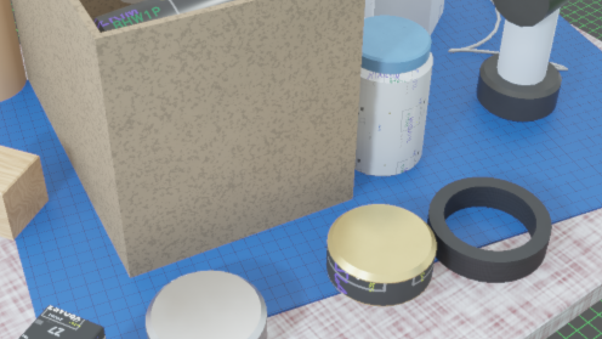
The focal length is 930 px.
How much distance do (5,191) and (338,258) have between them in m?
0.263

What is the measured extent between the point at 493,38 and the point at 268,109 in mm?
400

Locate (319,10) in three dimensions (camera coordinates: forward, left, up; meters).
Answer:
(0.661, -0.014, 0.114)

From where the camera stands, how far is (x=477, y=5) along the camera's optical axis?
1.056 m

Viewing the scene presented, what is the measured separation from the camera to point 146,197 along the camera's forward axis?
2.265 feet

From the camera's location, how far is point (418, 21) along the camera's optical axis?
0.981m

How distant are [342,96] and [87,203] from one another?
0.789ft

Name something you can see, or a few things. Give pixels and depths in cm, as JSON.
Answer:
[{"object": "can", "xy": [206, 328], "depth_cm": 65.1}, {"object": "jar", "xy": [392, 95], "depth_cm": 76.1}]

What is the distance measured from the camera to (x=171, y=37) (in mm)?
615

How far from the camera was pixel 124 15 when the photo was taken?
678 millimetres

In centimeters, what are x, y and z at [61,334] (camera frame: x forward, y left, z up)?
(57.5, 14.5, -10.0)

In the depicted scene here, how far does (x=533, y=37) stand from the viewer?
2.760 feet

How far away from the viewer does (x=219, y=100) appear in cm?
66.7

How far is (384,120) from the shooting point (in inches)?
30.66
